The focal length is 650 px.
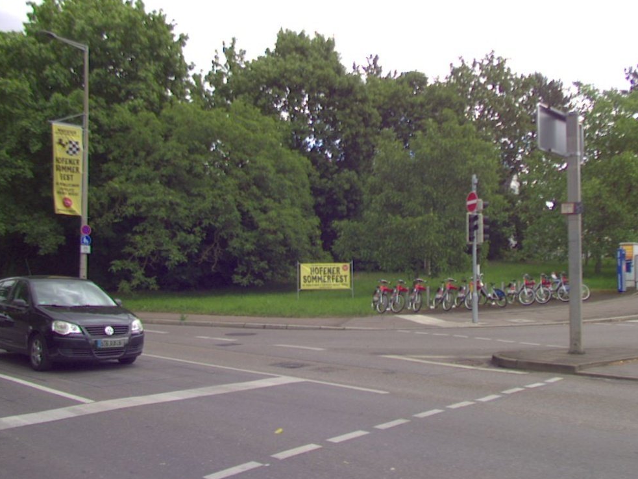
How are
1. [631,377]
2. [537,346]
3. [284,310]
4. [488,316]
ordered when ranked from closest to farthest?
1. [631,377]
2. [537,346]
3. [488,316]
4. [284,310]

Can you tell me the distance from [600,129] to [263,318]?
70.3 feet

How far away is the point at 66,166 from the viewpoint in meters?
27.1

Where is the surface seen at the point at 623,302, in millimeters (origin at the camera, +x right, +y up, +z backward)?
(10773, -2182, -22869)

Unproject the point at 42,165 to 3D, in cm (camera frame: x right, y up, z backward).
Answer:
(-1243, 323, -2919)

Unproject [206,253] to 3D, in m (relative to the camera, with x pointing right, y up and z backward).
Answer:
(-4.91, -0.59, -28.27)

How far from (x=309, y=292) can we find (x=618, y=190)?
1859cm

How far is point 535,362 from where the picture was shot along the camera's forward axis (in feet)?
34.6

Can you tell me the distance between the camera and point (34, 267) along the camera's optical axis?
1494 inches

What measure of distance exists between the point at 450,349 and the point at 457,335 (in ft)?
8.87

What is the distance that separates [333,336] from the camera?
1617cm

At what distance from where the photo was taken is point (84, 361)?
10391 mm

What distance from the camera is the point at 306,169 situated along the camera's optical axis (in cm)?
3256

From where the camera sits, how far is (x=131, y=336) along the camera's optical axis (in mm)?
10102

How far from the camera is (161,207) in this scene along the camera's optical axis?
103 ft

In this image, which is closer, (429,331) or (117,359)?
(117,359)

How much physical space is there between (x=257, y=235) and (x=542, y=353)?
18965mm

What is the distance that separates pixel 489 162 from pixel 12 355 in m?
20.7

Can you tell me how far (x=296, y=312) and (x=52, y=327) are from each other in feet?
40.4

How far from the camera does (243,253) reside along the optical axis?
97.1ft

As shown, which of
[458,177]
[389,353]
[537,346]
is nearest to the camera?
[389,353]

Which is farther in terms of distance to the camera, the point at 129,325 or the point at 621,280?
the point at 621,280

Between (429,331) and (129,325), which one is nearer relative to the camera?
(129,325)
